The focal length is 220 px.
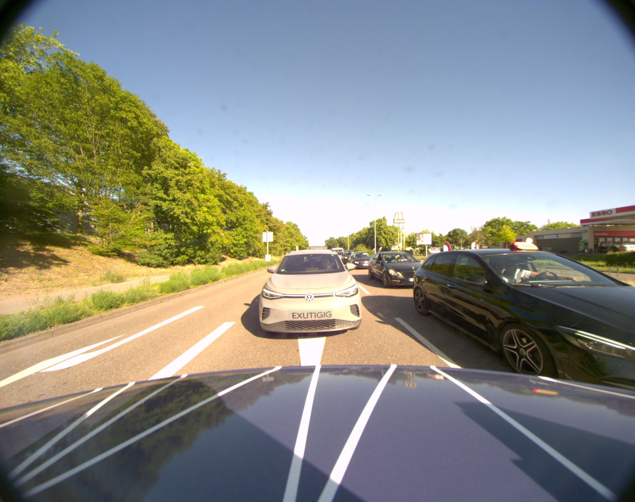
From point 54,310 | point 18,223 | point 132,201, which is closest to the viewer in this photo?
point 54,310

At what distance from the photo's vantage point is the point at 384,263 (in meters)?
9.98

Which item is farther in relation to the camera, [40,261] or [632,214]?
[632,214]

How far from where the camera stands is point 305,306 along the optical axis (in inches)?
141

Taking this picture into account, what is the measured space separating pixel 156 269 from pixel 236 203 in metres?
15.8

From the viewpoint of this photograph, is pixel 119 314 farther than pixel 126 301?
No

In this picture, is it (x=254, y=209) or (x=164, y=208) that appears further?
(x=254, y=209)

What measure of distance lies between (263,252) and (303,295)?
1473 inches

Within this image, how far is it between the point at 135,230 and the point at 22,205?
7.08 m

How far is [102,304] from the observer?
5.77 meters

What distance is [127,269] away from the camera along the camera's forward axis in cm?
1299

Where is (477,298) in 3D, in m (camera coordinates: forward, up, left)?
(3.17, -0.64, -2.25)

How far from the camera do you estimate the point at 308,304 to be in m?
3.57

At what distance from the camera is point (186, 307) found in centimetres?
746

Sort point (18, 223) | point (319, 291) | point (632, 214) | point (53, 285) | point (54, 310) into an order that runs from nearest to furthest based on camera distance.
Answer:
point (319, 291), point (54, 310), point (53, 285), point (18, 223), point (632, 214)

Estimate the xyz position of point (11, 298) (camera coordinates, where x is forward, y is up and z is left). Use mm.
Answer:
(7182, -1457, 9882)

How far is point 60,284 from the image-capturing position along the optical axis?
29.5ft

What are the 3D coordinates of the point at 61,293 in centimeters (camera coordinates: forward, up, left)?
(841, -151, 970)

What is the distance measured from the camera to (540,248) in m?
37.9

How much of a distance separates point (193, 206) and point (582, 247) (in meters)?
52.8

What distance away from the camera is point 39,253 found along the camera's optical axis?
10.6 meters

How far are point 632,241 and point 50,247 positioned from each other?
222 ft

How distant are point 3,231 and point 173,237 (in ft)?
22.9
